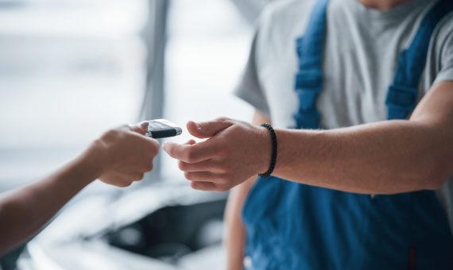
<question>If you measured the black beaded bracelet at (272, 151) with a tape, what would you get along its longest side?</question>
<answer>around 0.069 meters</answer>
<question>What is the true 3D distance from the black key fob at (162, 129) to the black beaded bracelet at (272, 151)?</question>
<answer>around 0.155 meters</answer>
<question>what is distance of the black beaded bracelet at (272, 151) to the camera</question>
<answer>around 1.057 meters</answer>
<question>Please report the distance between the lens and the black key fob at (162, 129).</question>
<answer>around 1.035 meters</answer>
